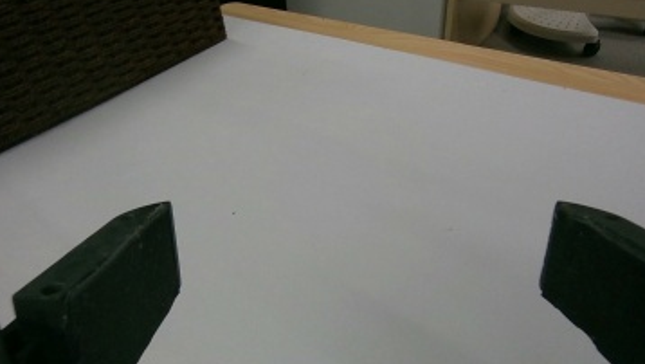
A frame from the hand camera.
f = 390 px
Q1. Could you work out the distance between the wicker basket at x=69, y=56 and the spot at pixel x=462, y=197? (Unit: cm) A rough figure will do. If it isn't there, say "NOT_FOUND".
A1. about 41 cm

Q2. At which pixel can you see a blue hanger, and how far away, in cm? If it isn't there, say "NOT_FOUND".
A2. NOT_FOUND

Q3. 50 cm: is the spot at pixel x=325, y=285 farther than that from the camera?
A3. no

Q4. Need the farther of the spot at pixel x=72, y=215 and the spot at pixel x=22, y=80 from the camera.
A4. the spot at pixel x=22, y=80

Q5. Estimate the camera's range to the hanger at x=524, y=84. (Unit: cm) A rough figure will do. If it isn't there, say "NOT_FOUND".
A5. NOT_FOUND

